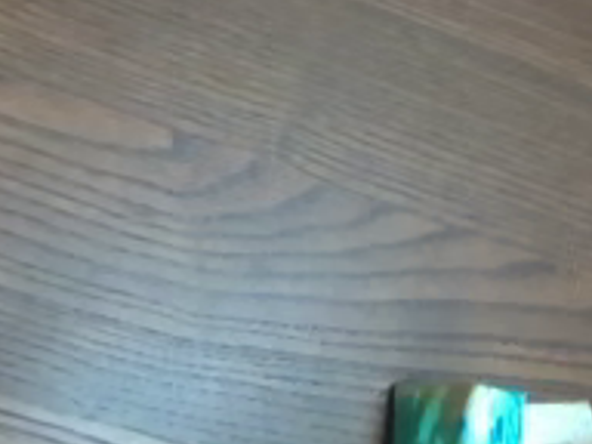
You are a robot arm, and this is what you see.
The distance from the camera to point (41, 97) is 15.8 inches.
Of point (32, 309) and point (491, 155), the one nearer the lens is point (32, 309).
Of point (195, 430) and point (519, 103), the shallower in depth is point (195, 430).
In this image, the depth of point (454, 346) is roughly 17.7 inches.
In camera coordinates, point (325, 266) has a depth of 17.1 inches.
